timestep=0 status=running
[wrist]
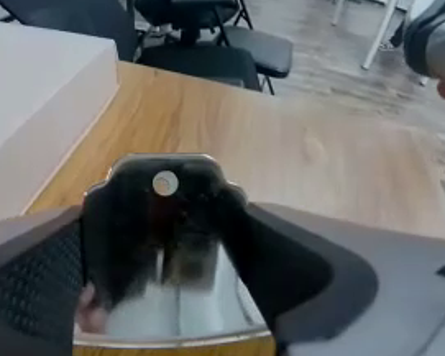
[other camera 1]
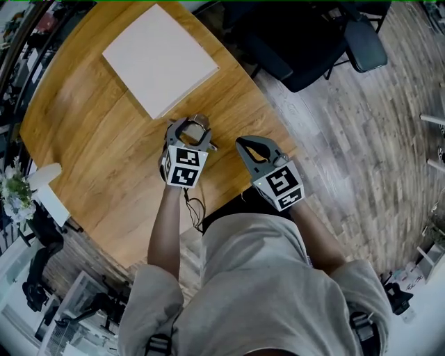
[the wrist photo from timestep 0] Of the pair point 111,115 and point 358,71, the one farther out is point 358,71.
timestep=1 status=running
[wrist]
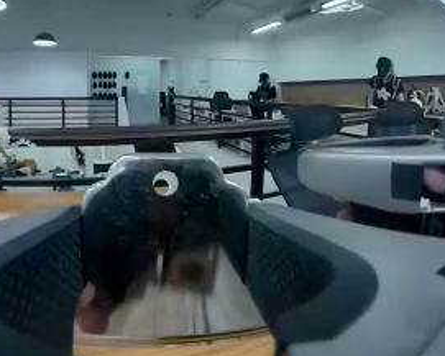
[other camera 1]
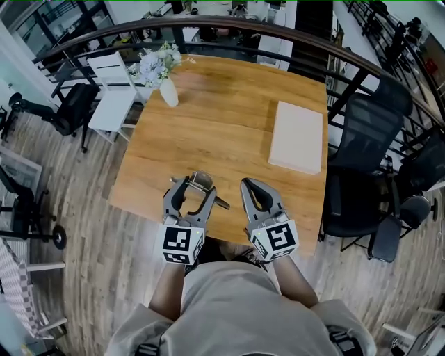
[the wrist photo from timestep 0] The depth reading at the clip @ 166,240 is 10 centimeters.
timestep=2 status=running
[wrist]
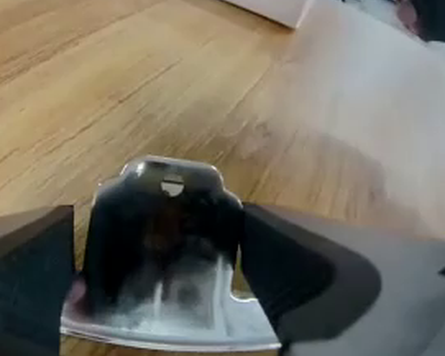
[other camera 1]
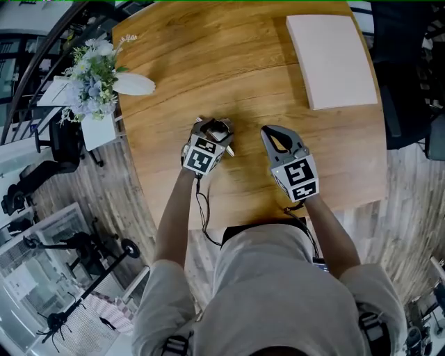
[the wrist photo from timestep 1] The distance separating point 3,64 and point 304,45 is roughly 778 centimeters.
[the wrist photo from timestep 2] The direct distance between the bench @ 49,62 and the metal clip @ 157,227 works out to 17 centimeters.
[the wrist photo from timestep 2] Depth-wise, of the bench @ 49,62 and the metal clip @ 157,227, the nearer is the metal clip.
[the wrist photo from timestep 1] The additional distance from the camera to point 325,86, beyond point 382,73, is 294 centimeters.
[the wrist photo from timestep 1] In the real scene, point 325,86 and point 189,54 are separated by 366 centimeters, point to point.
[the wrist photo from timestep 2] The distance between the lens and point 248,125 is 18 centimeters.
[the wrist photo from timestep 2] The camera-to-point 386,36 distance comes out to 37 centimeters.
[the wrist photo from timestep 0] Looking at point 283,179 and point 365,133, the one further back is point 365,133.
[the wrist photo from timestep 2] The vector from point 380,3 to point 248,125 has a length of 517 centimeters.
